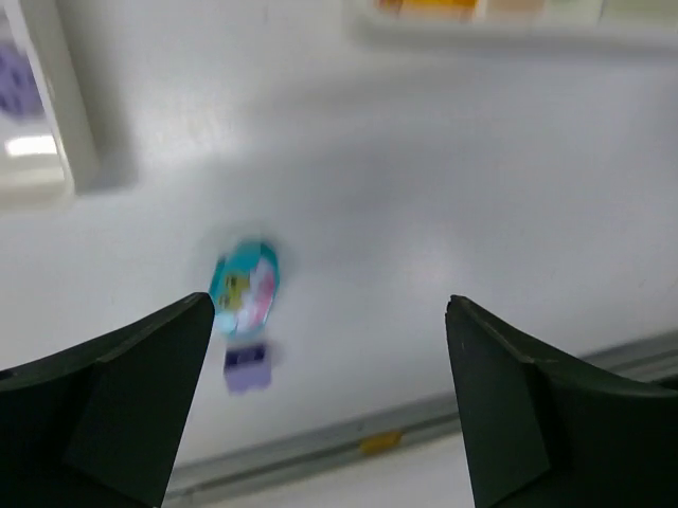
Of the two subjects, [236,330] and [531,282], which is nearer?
[236,330]

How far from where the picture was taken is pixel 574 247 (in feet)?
1.14

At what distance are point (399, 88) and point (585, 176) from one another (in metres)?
0.17

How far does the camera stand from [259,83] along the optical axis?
0.869ft

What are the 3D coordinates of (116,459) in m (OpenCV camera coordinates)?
(-0.049, 0.045, 0.091)

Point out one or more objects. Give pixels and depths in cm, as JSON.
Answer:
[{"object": "narrower tray", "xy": [48, 159], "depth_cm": 25.4}, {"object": "small purple brick", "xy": [247, 365], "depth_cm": 29.3}, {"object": "teal rounded lego", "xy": [246, 287], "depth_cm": 27.3}, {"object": "three-compartment tray", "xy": [529, 35], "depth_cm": 28.4}, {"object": "white table", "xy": [423, 212], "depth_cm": 31.3}]

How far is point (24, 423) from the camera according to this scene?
0.07 meters

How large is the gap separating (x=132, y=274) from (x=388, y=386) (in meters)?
0.22

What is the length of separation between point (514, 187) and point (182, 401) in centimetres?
28.5

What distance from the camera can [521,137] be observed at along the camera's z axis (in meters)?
0.31

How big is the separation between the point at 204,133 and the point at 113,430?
0.711 feet

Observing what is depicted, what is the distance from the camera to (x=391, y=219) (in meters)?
0.31

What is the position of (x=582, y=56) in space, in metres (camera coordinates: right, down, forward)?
(0.176, -0.146, 0.298)

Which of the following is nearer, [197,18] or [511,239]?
[197,18]

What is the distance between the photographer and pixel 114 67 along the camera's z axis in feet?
0.81

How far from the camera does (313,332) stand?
327mm

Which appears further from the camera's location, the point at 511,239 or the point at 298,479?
the point at 298,479

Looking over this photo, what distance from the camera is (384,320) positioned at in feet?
1.10
